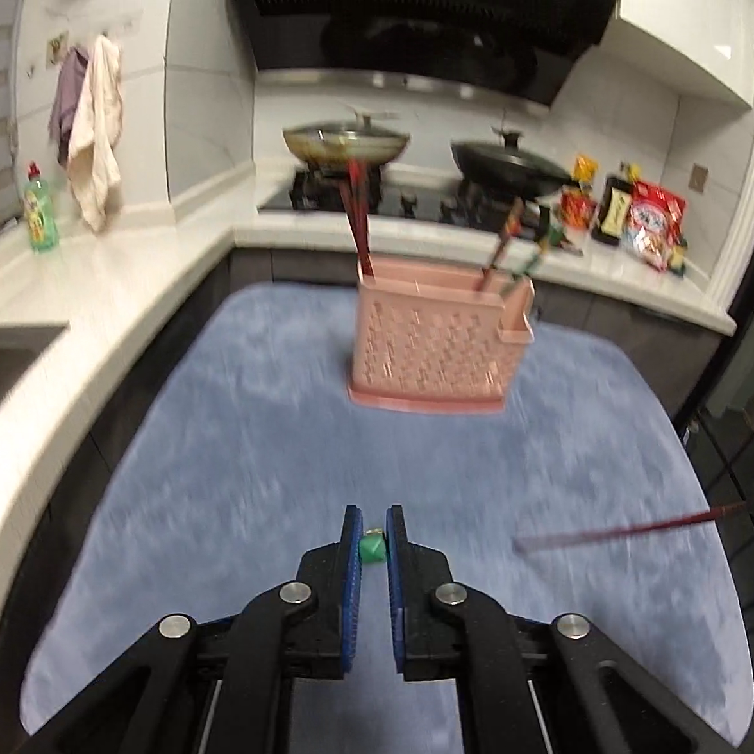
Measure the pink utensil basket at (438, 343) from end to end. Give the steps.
True span ≈ 16.3 cm
Edge pixels: (436, 412), (449, 265)
Span in pixels = √((449 - 436)² + (412 - 265)²) = 148 px
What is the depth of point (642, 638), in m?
0.255
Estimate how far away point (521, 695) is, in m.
0.047
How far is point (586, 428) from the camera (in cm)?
44.9
